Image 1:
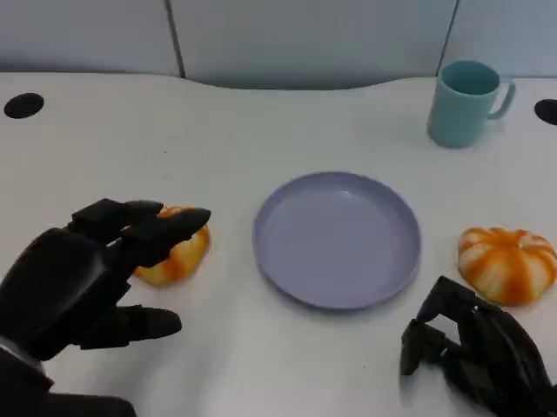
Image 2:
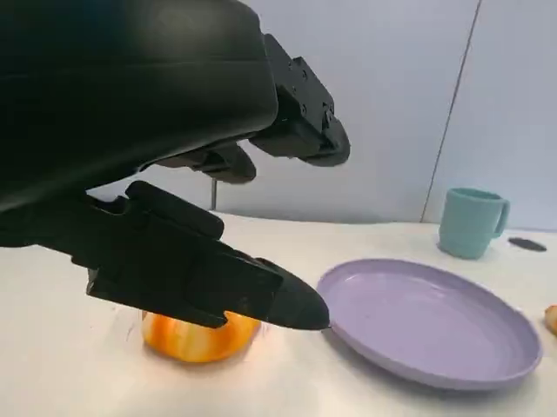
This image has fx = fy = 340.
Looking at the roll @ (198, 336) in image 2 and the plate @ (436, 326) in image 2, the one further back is the plate.
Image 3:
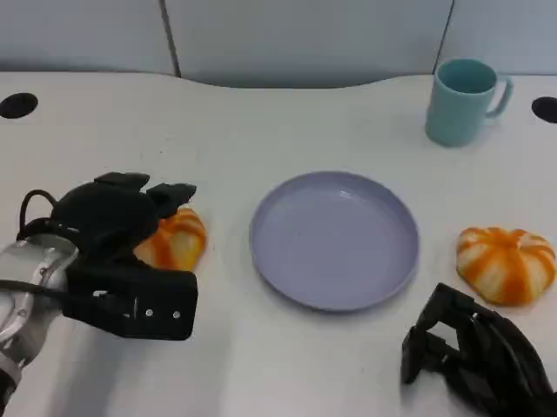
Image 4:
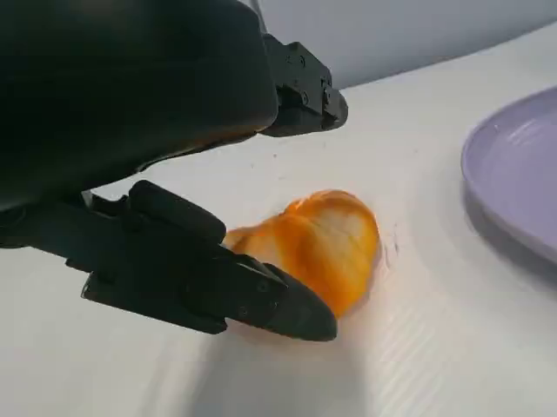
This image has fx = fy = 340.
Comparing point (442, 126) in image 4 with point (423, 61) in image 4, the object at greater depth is point (423, 61) in image 4.
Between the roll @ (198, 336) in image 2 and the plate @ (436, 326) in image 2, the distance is 24.1 centimeters.
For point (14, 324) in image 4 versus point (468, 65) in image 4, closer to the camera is point (14, 324) in image 4.
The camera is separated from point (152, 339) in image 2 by 28.5 centimeters.
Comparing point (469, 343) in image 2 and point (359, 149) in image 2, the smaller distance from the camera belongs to point (469, 343) in image 2.
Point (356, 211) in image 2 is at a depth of 66.1 centimeters.
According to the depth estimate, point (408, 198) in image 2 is 65.6 centimeters from the camera.
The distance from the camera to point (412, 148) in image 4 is 32.2 centimeters.
